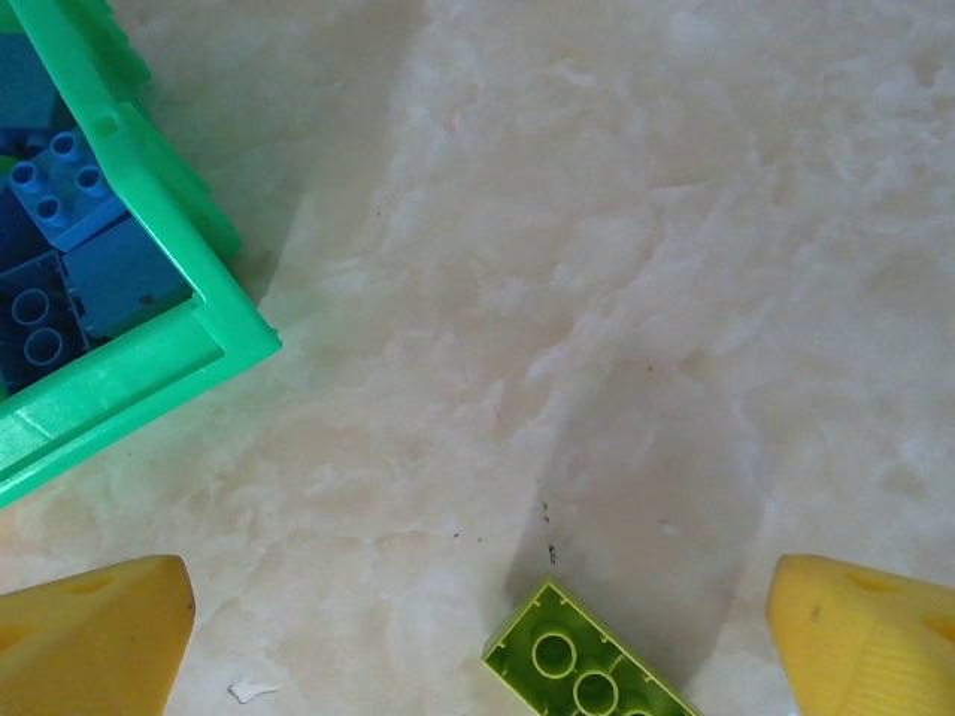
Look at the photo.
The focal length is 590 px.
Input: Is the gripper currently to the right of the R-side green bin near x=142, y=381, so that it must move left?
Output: Yep.
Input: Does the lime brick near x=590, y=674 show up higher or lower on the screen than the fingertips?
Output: Lower.
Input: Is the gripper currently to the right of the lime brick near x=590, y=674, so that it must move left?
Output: Nope.
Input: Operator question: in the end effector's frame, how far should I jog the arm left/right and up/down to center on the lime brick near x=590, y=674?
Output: Right 1.3 inches, down 3.4 inches.
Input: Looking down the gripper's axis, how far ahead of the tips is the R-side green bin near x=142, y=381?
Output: 3.7 inches.
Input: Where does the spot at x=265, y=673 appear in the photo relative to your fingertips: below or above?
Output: Below.
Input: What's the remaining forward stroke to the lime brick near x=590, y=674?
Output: 1.8 inches.
